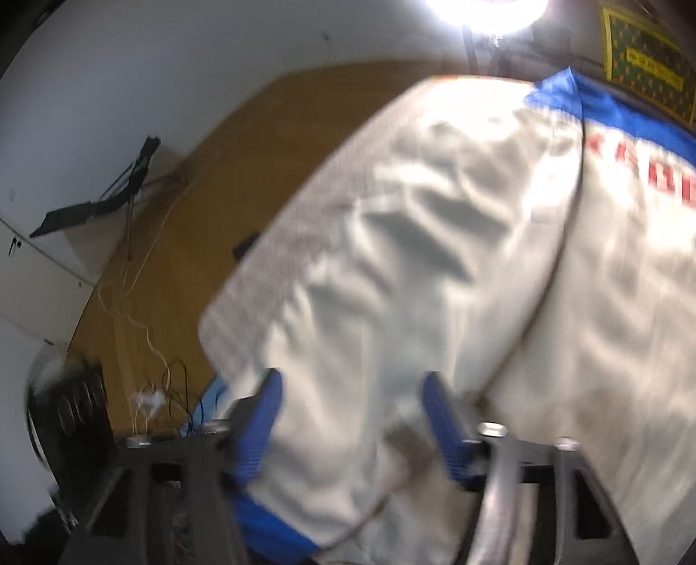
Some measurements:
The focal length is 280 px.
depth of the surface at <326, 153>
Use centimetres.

About 95.8 centimetres

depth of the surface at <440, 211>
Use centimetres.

About 23.6 centimetres

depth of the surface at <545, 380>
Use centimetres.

About 13.1 centimetres

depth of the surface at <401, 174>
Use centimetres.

About 28.0 centimetres

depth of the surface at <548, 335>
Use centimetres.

About 14.4 centimetres

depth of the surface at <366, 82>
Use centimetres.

About 121.4 centimetres

